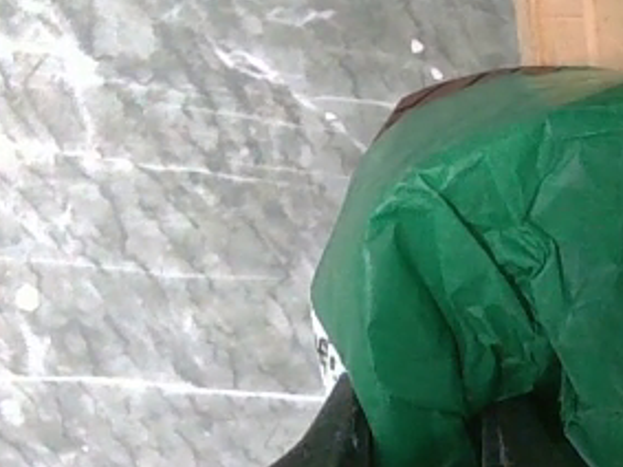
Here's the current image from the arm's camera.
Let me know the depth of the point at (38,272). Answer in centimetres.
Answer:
28.8 cm.
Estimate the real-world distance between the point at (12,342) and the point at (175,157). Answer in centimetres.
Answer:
7.9 cm.
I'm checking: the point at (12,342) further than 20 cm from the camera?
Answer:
Yes.
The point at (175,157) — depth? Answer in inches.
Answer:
11.1 in.
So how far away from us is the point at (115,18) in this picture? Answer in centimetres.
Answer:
27.0 cm.
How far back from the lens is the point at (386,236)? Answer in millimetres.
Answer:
119 mm.
